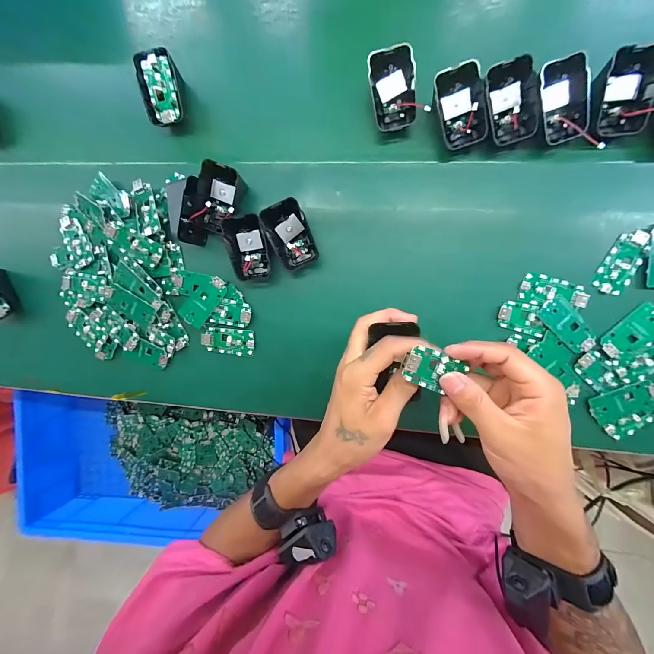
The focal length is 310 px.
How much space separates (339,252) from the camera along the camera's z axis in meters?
0.373

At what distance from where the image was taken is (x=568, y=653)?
0.852 feet

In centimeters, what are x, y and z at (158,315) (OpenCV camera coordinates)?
(-20.2, -1.4, 36.7)

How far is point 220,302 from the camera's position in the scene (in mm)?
358

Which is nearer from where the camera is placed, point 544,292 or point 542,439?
point 542,439

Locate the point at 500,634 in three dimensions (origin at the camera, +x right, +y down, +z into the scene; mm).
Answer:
(142, 251, 249)

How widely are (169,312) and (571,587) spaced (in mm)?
466

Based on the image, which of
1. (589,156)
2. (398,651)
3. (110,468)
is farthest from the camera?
(110,468)

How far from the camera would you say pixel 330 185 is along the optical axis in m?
0.342

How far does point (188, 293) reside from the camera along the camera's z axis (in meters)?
0.363

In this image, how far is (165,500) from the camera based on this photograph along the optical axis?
75.8cm

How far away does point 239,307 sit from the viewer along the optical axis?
359mm

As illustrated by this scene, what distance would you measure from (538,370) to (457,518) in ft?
0.946

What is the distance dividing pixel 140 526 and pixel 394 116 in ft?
3.301

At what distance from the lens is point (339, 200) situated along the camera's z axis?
1.142 ft

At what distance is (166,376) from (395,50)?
0.437 m

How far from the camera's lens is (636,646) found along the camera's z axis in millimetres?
252

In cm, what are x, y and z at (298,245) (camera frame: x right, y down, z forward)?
(-3.2, -9.1, 33.8)

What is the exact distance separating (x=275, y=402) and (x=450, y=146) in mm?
357

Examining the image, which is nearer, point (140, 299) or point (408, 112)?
point (408, 112)

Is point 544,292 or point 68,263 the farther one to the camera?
point 68,263

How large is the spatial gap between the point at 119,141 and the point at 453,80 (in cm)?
63.5

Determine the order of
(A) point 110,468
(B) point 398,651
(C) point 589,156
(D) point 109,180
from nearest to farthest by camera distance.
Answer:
(B) point 398,651
(C) point 589,156
(D) point 109,180
(A) point 110,468
